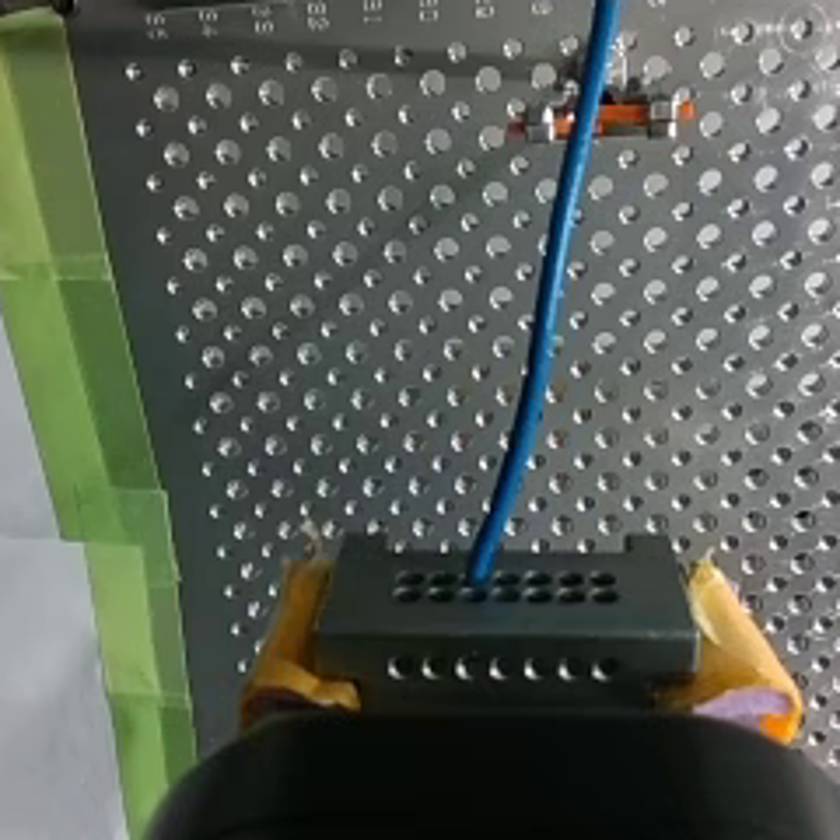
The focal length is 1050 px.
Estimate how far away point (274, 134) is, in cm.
39.6
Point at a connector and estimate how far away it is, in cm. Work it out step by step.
Pixel: (509, 603)
Edges: (309, 623), (694, 623)
Size in the image = 694 − 309 = 385 px
Physical size ≈ 4.1 cm
Depth = focal length × physical size / size in the image = 1050 × 4.1 / 385 = 11.2 cm
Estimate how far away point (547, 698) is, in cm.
11.4
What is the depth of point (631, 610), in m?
0.115
